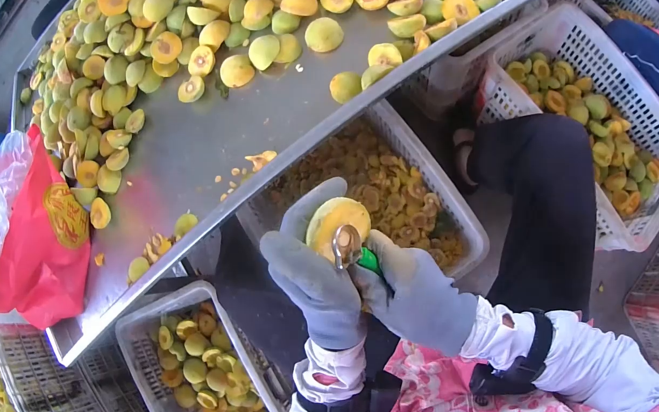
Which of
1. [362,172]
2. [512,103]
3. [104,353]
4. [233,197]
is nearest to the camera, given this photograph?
[233,197]

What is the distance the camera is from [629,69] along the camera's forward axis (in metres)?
0.499

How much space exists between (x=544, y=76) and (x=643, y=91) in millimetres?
284

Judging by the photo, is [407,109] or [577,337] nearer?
[577,337]

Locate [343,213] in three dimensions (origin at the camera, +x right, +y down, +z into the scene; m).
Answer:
(0.011, 0.006, 0.259)

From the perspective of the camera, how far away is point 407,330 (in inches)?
10.41

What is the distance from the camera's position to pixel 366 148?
2.572ft

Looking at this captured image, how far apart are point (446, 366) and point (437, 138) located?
2.154 feet

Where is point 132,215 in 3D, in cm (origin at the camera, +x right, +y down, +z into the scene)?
(-37.0, 1.9, 54.4)

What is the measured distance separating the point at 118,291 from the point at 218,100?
0.399 meters

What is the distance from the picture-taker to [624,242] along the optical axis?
469 mm

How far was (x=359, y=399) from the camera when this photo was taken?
299 millimetres

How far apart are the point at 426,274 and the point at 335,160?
0.573 metres

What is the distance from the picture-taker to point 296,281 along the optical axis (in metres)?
0.232

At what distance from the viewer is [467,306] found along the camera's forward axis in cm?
27.0

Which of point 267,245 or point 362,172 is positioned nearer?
point 267,245

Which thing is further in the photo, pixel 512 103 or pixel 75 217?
pixel 512 103

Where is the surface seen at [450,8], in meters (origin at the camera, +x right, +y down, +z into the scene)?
(0.190, -0.321, 0.441)

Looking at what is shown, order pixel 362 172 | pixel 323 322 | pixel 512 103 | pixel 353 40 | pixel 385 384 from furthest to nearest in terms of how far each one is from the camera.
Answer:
1. pixel 362 172
2. pixel 512 103
3. pixel 353 40
4. pixel 385 384
5. pixel 323 322

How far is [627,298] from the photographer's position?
2.133 feet

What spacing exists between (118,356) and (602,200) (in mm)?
1385

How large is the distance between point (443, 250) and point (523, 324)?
39.9 centimetres

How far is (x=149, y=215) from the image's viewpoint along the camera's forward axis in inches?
20.92
